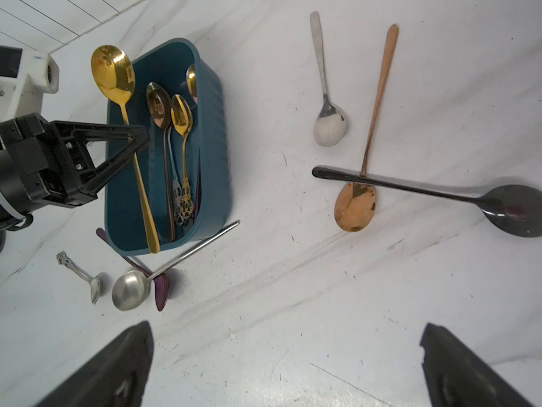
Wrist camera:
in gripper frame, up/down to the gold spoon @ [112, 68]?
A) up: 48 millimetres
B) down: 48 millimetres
A) up: 48 millimetres
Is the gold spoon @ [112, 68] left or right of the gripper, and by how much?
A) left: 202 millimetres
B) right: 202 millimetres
A) left: 202 millimetres
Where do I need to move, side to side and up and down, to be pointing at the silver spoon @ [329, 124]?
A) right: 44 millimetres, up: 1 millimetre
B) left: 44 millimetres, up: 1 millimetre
A) right: 44 millimetres, up: 1 millimetre
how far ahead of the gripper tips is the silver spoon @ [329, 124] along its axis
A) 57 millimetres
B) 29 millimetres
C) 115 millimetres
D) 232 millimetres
D) 232 millimetres
